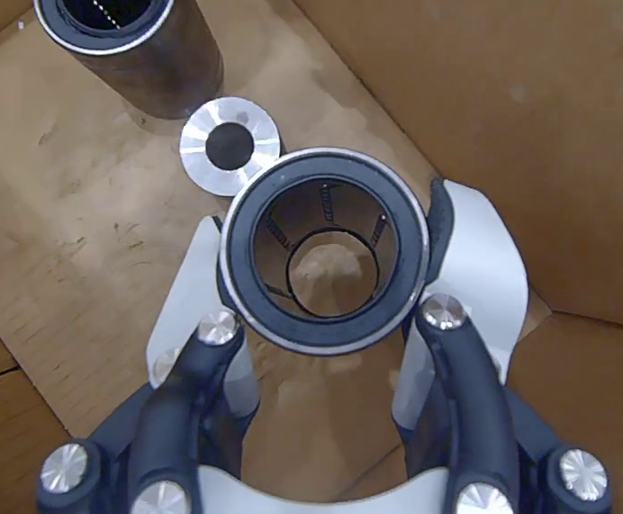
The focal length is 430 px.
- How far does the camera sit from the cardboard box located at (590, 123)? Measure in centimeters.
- 9 cm
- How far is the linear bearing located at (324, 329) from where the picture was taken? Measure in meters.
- 0.10 m
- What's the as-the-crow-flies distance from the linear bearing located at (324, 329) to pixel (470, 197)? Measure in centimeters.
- 5 cm
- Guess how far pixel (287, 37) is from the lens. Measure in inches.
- 8 in
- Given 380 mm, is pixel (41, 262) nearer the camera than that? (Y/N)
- Y
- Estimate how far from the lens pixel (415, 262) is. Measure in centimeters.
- 10 cm
